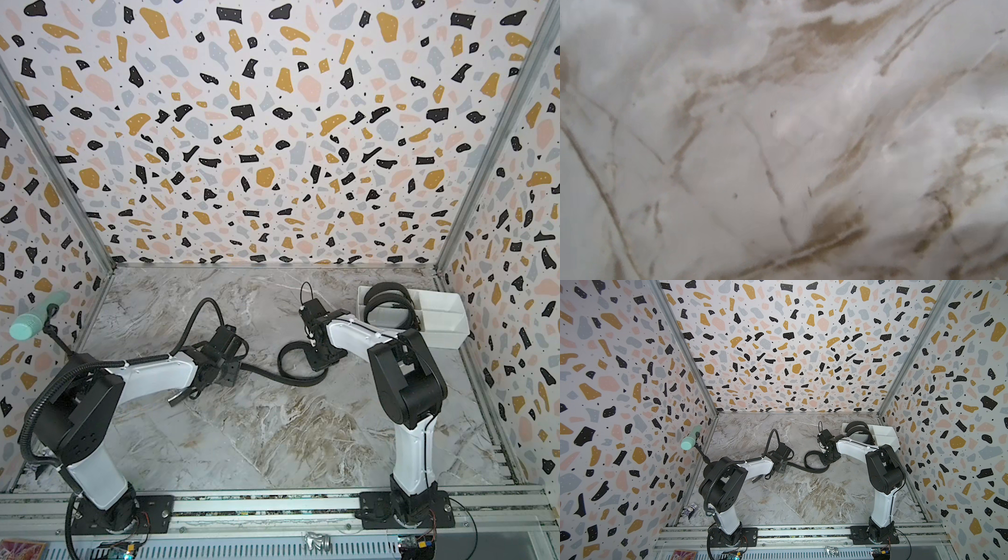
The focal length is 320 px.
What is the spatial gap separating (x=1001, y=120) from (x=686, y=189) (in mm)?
104

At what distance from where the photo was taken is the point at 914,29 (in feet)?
0.337

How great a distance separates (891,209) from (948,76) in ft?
0.136

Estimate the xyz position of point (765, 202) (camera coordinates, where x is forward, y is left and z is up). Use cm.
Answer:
(10.8, 0.6, -2.0)

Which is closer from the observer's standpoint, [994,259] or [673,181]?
[994,259]

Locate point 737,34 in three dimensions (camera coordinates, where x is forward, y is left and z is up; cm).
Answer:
(12.0, 1.5, 3.3)

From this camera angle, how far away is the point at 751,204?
0.357 ft

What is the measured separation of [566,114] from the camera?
135 millimetres

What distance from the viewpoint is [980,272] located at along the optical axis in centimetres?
8.6

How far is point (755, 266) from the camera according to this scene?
0.345 feet

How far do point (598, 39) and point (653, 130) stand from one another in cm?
4.2

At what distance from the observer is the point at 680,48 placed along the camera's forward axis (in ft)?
0.411

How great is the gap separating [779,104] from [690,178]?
0.132 ft

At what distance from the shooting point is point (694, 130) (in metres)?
0.119

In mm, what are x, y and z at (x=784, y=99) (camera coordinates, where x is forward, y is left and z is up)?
(111, -1, 12)

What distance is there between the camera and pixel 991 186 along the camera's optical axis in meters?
0.089

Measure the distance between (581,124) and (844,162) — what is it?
0.333 feet

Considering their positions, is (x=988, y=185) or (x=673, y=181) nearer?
(x=988, y=185)

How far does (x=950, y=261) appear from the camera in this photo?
0.291 feet

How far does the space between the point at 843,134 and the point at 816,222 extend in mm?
28

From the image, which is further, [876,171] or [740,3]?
[740,3]
